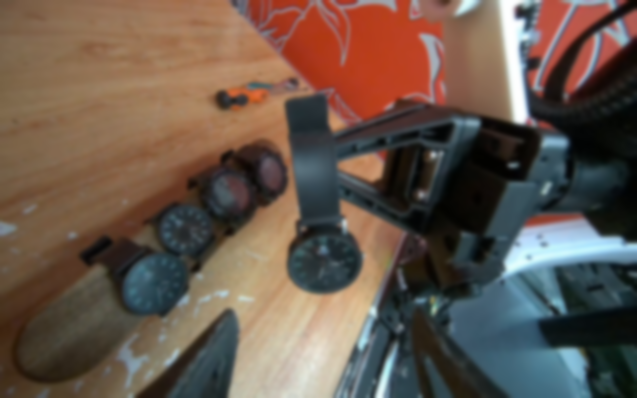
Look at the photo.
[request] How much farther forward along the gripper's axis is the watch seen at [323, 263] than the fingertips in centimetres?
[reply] 2.6 centimetres
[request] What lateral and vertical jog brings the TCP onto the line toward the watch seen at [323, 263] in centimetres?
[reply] right: 0.1 centimetres / up: 0.5 centimetres
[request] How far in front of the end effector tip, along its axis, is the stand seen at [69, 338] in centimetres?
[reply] 2.0 centimetres
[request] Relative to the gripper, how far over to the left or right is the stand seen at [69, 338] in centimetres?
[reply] left: 15.2 centimetres
